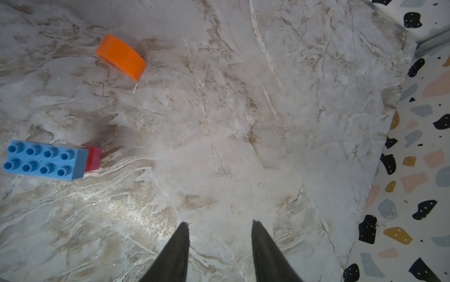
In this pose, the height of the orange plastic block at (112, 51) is 38 millimetres.
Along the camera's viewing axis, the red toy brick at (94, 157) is 229 millimetres out.
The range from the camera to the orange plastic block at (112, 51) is 224 millimetres.
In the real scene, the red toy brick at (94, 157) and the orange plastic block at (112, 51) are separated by 143 millimetres, point to point.
